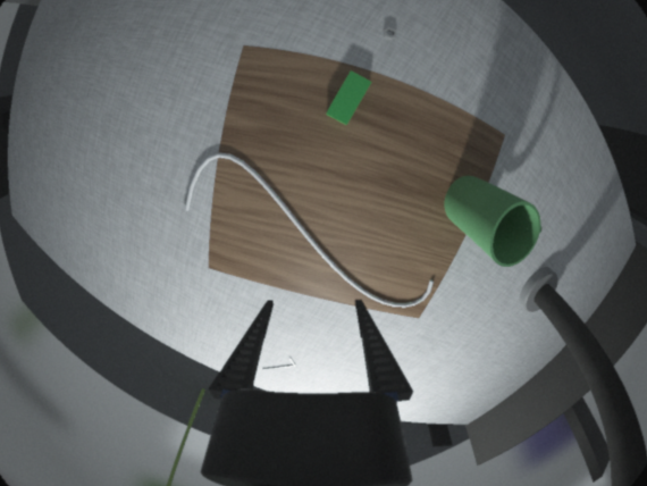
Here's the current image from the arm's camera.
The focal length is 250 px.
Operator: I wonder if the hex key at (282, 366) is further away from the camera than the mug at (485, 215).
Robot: Yes
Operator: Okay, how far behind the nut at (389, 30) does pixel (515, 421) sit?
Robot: I'd say 26.0 cm.
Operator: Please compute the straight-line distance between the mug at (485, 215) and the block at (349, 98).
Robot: 17.4 cm
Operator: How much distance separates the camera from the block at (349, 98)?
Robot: Approximately 21.8 cm.
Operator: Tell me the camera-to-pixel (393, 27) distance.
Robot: The camera is 18.9 cm from pixel (393, 27).
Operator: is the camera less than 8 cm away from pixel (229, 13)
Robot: No
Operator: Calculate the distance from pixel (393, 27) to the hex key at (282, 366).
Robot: That's roughly 54.4 cm.
